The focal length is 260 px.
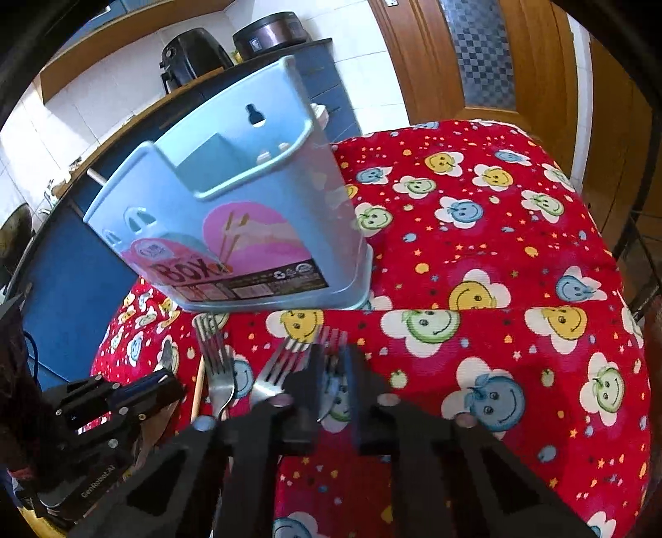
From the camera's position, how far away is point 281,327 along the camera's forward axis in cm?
15.5

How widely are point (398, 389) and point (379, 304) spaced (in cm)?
5.9

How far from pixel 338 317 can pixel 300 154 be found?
0.09 m

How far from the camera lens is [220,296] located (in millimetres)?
164

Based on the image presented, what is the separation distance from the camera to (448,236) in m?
0.16

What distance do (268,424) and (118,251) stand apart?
18.7cm

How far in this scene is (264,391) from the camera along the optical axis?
0.13 metres

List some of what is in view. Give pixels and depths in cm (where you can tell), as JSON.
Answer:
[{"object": "box", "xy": [232, 215], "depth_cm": 10.3}, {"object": "wooden door", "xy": [476, 58]}, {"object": "fork", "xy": [331, 337], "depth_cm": 13.4}]

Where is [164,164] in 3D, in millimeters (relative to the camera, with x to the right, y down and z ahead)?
(-69, -50, 78)

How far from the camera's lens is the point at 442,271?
5.82 inches

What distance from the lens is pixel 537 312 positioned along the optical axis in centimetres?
9.5

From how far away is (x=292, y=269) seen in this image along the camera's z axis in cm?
13.1

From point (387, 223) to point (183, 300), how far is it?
180mm

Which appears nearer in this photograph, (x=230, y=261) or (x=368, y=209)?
(x=230, y=261)

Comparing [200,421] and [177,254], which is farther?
[177,254]

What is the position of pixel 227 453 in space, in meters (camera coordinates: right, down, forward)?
(-0.032, 0.051, 0.061)

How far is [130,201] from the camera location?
9.6cm

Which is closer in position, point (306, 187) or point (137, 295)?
point (306, 187)
